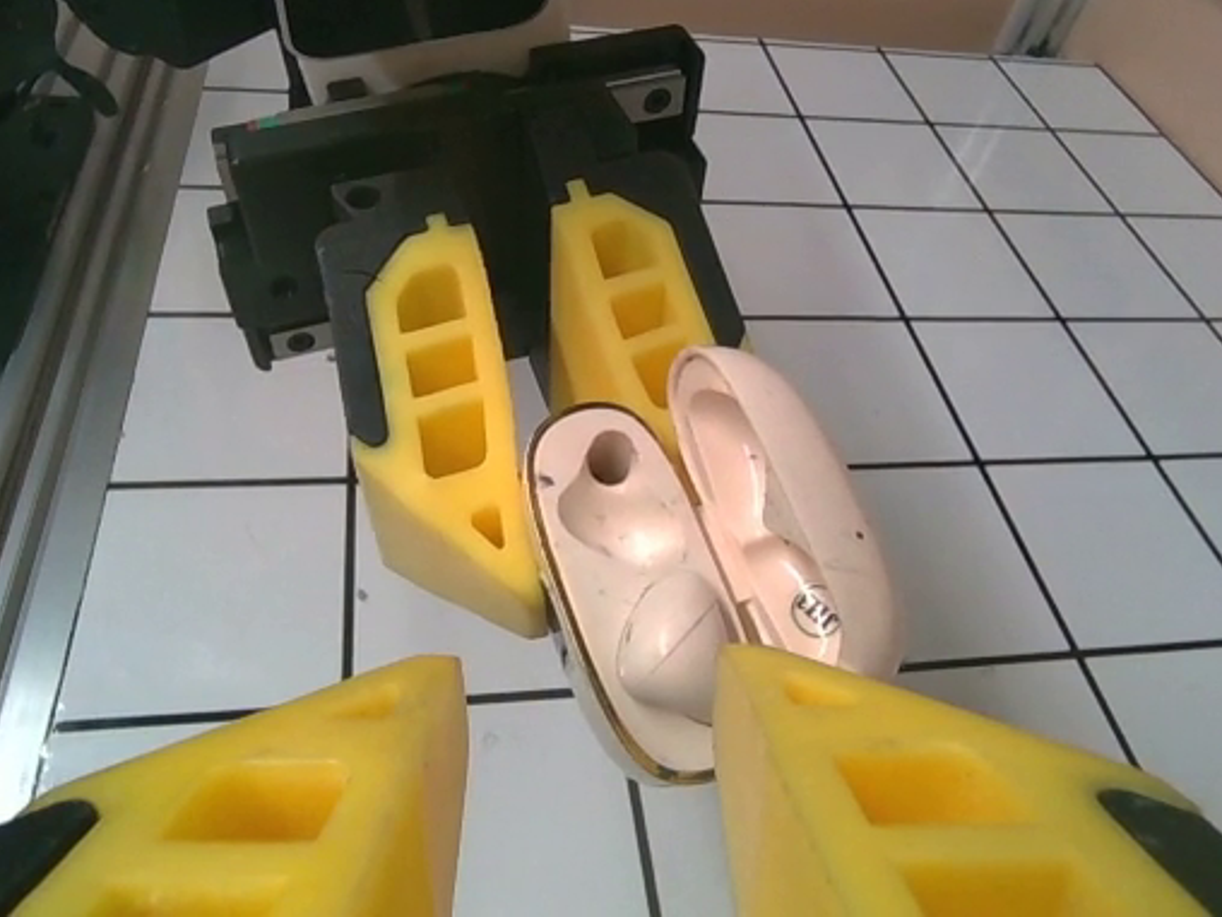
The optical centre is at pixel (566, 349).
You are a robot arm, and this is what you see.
Measured from the camera, what are the coordinates of the tile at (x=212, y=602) along x right, y down, z forward? Please use metres.
Answer: [-0.135, 0.096, 0.360]
Determine the 3D coordinates of the earbud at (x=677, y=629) in the camera frame, defined as x right, y down, z forward, and express them in metres.
Answer: [0.014, 0.035, 0.118]
